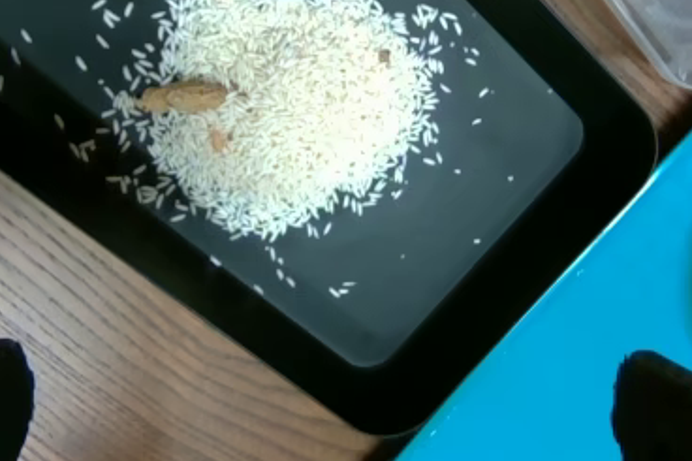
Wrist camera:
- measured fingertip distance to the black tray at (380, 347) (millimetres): 220
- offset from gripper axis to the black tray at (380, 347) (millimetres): 28 right, then 147 down
